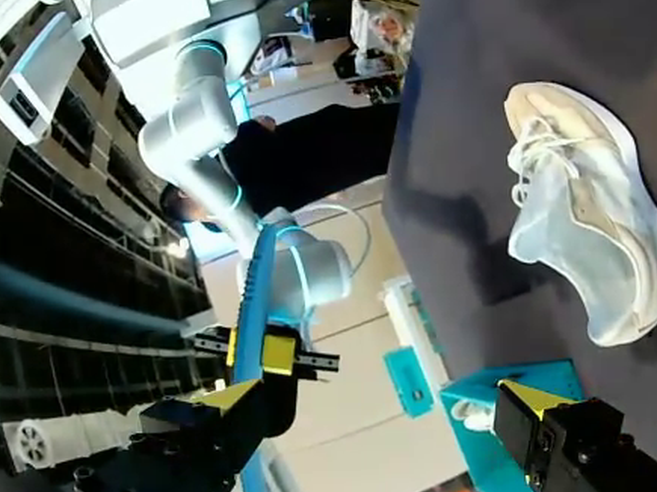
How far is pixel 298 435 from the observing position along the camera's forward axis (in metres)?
2.139

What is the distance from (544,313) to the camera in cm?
40.6

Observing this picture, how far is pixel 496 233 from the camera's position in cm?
49.0

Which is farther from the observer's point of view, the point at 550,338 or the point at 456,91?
the point at 456,91

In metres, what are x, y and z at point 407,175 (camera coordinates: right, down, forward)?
(0.204, -0.189, 0.817)

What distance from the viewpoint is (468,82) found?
416 mm

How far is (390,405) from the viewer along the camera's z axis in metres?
2.183

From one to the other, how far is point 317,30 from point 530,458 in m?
2.841

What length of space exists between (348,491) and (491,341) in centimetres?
228.6

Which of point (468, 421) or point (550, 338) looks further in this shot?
point (468, 421)

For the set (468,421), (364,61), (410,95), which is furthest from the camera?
(364,61)

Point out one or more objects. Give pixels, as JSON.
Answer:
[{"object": "shoe", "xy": [597, 236]}]

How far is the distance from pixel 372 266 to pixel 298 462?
65.79 inches

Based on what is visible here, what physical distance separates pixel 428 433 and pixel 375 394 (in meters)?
0.571

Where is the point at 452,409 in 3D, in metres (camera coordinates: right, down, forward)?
(0.278, 0.384, 0.634)

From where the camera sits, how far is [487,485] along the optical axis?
0.537 meters

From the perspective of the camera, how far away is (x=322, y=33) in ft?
7.409

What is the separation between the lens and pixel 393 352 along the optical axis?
1.760 metres
